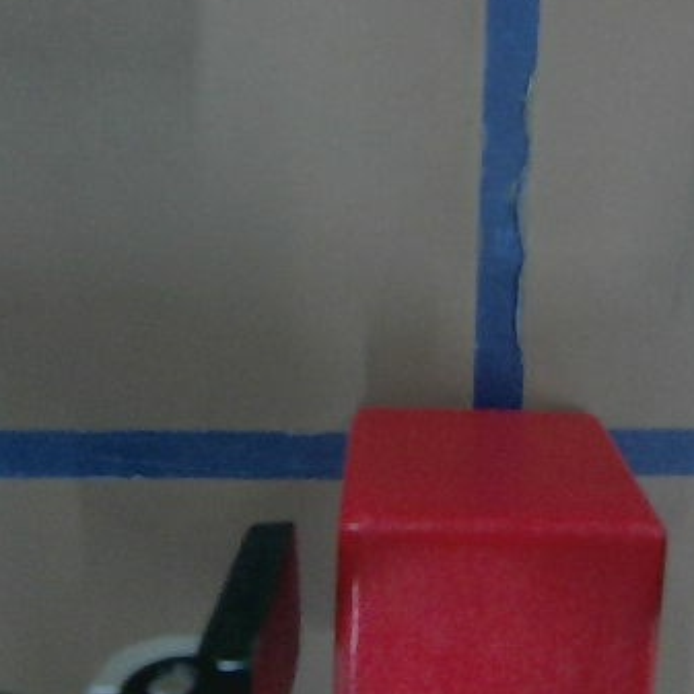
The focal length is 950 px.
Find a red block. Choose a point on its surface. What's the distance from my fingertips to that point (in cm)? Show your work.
Where the fingertips would meet: pixel (503, 562), depth: about 16.0 cm
Red block: pixel (503, 540), depth: about 14.2 cm
Ahead = object depth - fingertip depth = 14.2 - 16.0 = -1.8 cm
Right of the fingertips: about -0.1 cm
Down from the fingertips: about -1.0 cm
Straight-line distance = sqrt(ahead^2 + right^2 + down^2) = sqrt((-1.8)^2 + (-0.1)^2 + (-1.0)^2) = 2.1 cm
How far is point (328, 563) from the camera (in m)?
0.192
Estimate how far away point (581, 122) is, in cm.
18.0
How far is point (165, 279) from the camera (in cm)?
18.1
